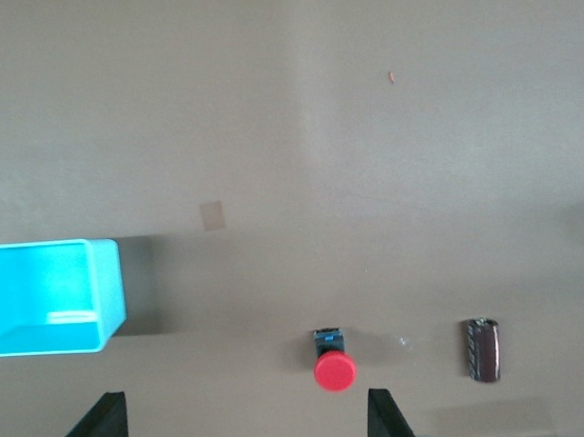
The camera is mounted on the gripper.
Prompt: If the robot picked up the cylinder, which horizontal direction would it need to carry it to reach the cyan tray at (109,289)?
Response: left

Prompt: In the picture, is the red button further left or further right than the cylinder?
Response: left

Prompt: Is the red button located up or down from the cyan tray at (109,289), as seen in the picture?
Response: down

